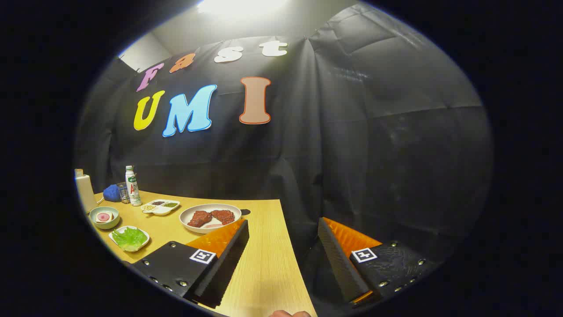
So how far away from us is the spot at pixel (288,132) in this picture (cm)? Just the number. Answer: 65
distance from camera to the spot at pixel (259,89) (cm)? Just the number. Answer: 60
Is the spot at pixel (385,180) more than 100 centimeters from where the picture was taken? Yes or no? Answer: No.
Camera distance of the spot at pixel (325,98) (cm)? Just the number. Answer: 54
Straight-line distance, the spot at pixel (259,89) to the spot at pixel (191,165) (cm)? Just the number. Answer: 54
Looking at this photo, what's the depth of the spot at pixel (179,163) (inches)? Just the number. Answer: 24
